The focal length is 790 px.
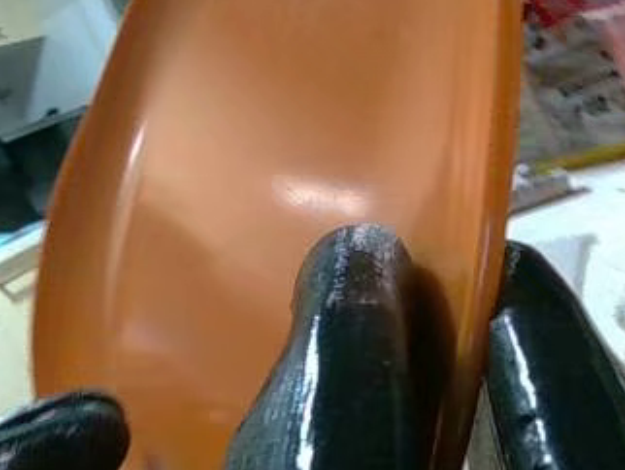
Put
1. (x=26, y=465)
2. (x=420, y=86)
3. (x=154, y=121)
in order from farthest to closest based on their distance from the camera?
(x=154, y=121) > (x=26, y=465) > (x=420, y=86)

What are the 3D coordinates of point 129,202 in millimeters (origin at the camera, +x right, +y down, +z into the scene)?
(-60, -10, 258)

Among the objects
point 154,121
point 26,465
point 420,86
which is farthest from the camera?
point 154,121

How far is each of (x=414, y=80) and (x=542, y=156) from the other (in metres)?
0.331

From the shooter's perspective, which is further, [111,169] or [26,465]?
[111,169]

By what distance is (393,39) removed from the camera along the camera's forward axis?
0.434ft

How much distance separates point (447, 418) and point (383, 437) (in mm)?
14

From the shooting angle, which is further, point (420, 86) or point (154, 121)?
point (154, 121)

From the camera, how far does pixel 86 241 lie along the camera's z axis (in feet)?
0.877

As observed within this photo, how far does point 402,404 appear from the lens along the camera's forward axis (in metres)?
0.064

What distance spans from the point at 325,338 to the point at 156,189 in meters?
0.182

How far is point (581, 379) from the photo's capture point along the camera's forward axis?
65mm

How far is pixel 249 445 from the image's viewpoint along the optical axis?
0.214ft

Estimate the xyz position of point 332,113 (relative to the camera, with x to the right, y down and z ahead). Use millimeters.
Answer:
(4, -23, 149)

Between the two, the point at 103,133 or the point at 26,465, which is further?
the point at 103,133

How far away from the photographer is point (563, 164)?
427mm

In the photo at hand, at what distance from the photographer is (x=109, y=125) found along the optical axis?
0.270 m

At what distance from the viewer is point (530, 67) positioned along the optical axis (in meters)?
0.415

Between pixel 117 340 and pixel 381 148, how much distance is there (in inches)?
5.53

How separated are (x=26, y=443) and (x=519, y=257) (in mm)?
132

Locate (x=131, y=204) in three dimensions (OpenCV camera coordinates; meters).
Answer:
(-0.059, -0.010, 0.257)

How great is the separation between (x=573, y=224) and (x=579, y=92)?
0.094 meters

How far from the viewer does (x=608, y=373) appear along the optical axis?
0.066 m
